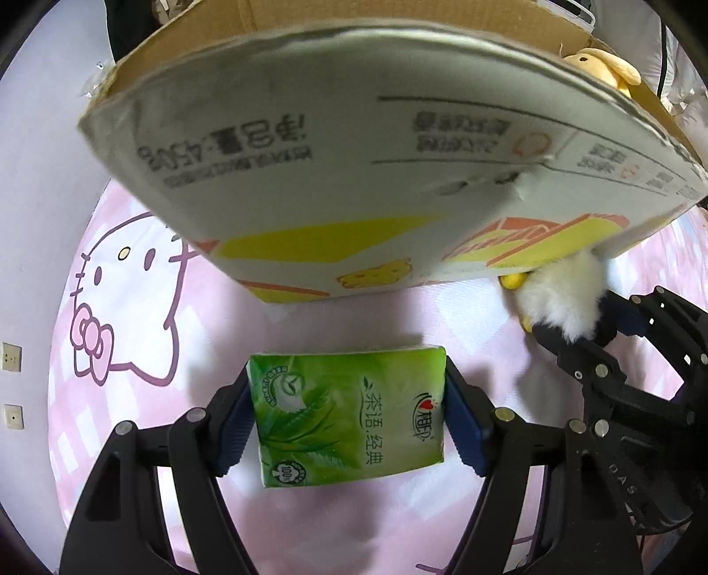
**Give me the direct distance from the spot at [529, 444] to the spot at [554, 273]. (in cm) A rough figure will do.**
8

**Along the viewing direction, how far away is the spot at [381, 237]? (in cm) A rough figure will do.**
7

**What depth does the camera see the spot at [454, 398] at? (in cm) A rough figure will do.**
9

**depth from camera for the spot at [529, 444]
(in cm) A rough figure will do.**
6

